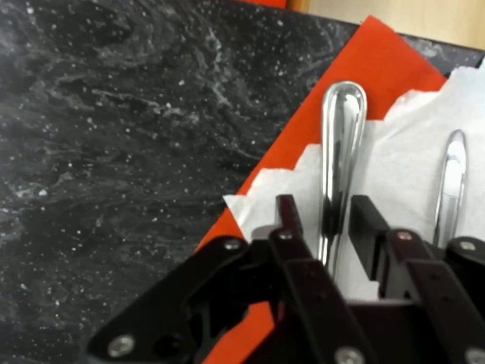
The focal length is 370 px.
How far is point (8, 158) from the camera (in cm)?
16.7
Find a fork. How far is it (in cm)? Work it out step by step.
Position in the image: (450, 187)
Edge pixels: (440, 187), (464, 191)
Apparent span = √((464 − 440)² + (191 − 187)²) = 24 px
True span ≈ 1.3 cm
Depth = focal length × true span / apparent span = 370 × 1.3 / 24 = 20.0 cm
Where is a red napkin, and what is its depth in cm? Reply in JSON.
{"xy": [384, 65], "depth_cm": 18.1}
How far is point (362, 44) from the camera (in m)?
0.179
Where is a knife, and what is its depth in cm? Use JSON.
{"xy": [337, 161], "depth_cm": 17.4}
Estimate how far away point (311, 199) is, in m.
0.179
